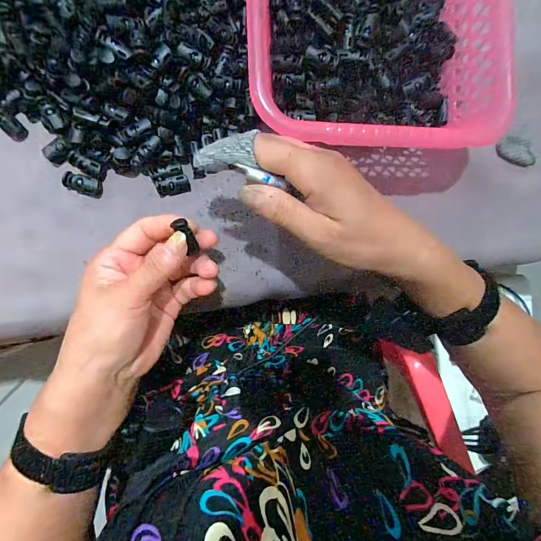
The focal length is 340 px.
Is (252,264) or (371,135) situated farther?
(252,264)

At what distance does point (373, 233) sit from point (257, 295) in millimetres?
140

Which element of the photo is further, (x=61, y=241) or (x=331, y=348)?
(x=331, y=348)

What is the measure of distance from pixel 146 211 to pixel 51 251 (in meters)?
0.08

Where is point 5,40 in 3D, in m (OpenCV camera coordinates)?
(-0.195, -0.171, 0.261)

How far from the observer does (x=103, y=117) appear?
27.2 centimetres

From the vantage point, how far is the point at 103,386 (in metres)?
0.24

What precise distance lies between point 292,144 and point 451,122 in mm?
198

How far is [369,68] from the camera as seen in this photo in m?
0.27

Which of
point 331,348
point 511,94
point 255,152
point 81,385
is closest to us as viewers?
point 255,152

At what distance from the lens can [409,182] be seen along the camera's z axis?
0.33 m

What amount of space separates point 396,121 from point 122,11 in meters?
0.24

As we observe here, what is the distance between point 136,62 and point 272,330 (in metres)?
0.32

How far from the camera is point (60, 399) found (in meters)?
0.23

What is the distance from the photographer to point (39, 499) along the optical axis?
0.830 feet

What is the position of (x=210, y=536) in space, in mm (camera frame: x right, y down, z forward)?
(-33, 151, 195)

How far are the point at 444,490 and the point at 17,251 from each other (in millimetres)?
359

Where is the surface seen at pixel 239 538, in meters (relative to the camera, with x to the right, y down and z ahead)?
(-0.017, 0.156, 0.199)

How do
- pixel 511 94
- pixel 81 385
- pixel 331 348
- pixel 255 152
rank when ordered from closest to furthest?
pixel 255 152
pixel 81 385
pixel 511 94
pixel 331 348

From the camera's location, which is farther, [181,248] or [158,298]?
[158,298]

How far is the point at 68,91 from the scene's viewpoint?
0.27 metres

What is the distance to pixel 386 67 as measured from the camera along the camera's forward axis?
278mm

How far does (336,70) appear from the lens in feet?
0.85
